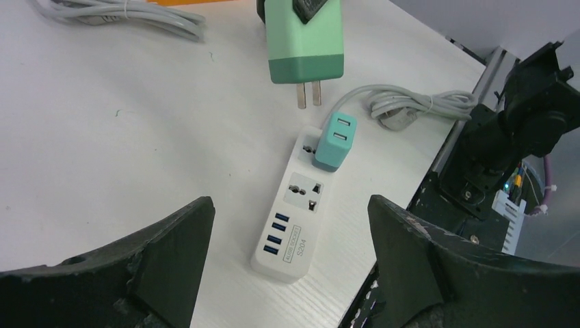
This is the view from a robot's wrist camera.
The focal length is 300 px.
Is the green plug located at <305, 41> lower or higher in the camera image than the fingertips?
Higher

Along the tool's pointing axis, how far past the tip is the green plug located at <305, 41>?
About 68 millimetres

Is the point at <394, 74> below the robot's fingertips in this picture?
No

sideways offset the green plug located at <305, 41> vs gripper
Right 8 millimetres

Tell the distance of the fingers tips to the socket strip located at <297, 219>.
About 125 millimetres

